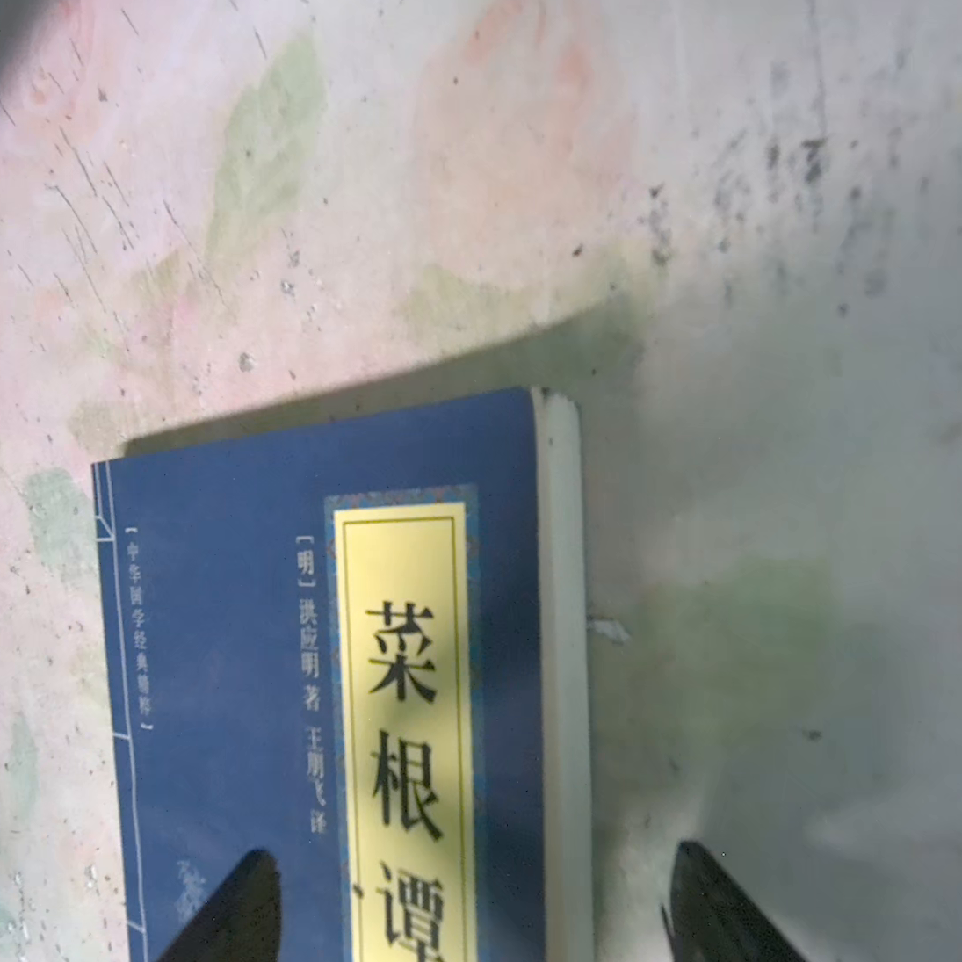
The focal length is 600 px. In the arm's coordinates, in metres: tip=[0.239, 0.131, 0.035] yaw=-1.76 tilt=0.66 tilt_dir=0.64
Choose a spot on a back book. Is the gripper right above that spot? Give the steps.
Back book: pixel (342, 574)
Where the gripper would land: (497, 835)
Offset right in the image ≈ -0.034 m
Offset up in the image ≈ 0.042 m
Image right, in the arm's axes = (cos(yaw), sin(yaw)) = (cos(-1.76), sin(-1.76)) = (-0.188, -0.982)
Image up, in the arm's axes = (-sin(yaw), cos(yaw)) = (0.982, -0.188)
Move = offset right × image right + offset up × image up = -0.034 × (-0.188, -0.982) + 0.042 × (0.982, -0.188) = (0.048, 0.025) m
Goal = tip + move = (0.239, 0.131) + (0.048, 0.025) = (0.287, 0.156) m
Distance to move = √(0.048² + 0.025²) = 0.054 m
Lined up (within 0.02 m)? 0.054 ≥ 0.02, so no
